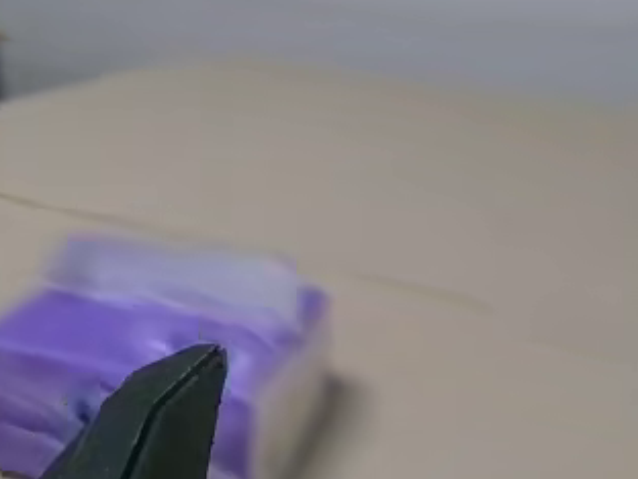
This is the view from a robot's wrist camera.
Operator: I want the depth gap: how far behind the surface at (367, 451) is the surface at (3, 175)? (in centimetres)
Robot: 37
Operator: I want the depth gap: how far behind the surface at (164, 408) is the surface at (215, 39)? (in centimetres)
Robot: 152
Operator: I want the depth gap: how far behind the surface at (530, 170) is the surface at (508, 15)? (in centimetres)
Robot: 59
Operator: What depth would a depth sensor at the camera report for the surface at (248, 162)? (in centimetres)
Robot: 77
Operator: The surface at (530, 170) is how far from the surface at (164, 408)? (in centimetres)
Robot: 69
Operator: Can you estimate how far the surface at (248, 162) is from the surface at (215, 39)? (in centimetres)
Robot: 92
